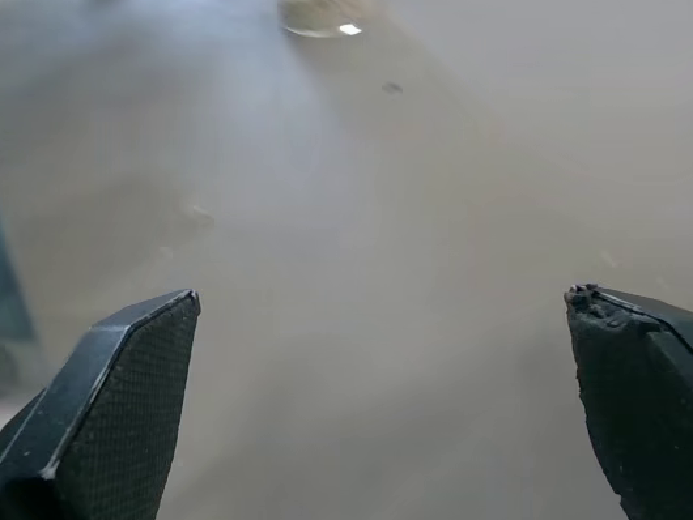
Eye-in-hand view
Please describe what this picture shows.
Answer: Two dark gripper fingers, the right one with a worn tip, are spread apart over a smooth greyish surface, with part of a shiny, rounded object visible at the top edge.
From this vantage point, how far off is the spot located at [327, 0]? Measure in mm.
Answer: About 281 millimetres.
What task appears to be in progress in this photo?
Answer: The gripper is open above a mostly bare surface and holds nothing, so no specific task is evident.
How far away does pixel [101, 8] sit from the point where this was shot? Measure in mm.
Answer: About 366 millimetres.
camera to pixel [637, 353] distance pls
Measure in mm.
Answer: About 76 millimetres.
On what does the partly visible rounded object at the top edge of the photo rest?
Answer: On the smooth greyish surface.
